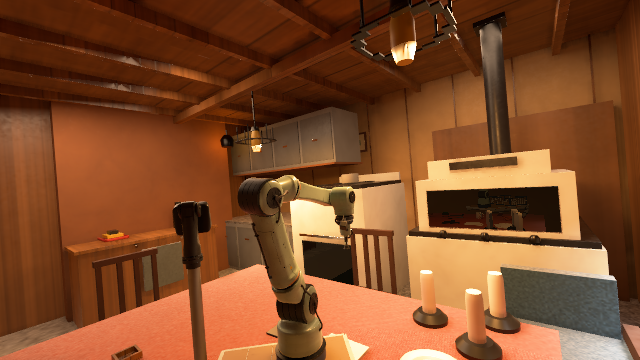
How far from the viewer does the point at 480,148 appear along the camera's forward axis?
369.4 cm

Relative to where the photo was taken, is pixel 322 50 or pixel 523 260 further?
pixel 322 50

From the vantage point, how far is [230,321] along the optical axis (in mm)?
1599

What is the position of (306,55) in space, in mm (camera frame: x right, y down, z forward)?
(-134, -1233, 2630)

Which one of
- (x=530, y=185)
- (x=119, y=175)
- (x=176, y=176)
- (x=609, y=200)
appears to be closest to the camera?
(x=530, y=185)

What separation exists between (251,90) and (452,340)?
10.416 feet

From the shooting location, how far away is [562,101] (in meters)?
3.230

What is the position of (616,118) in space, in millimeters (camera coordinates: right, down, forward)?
(3301, -685, 2958)

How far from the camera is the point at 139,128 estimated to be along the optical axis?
4.229m

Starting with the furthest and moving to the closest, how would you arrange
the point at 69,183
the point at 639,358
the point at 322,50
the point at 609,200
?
the point at 69,183 → the point at 609,200 → the point at 322,50 → the point at 639,358

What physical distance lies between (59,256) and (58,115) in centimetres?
191.9

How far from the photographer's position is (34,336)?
3175mm

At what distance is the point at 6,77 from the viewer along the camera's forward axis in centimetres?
294.2

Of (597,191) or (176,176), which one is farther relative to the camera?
(176,176)

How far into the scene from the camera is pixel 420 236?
2.623m

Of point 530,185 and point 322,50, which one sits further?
point 322,50

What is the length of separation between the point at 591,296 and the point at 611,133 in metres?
2.480

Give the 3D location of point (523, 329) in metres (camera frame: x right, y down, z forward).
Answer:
(0.990, 0.727, 1.293)

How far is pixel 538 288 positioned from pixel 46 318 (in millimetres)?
5456

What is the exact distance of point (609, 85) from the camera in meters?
2.979

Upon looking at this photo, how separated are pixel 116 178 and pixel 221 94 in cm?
206.5

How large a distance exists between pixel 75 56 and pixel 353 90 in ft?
11.101

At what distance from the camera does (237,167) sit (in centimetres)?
568.6
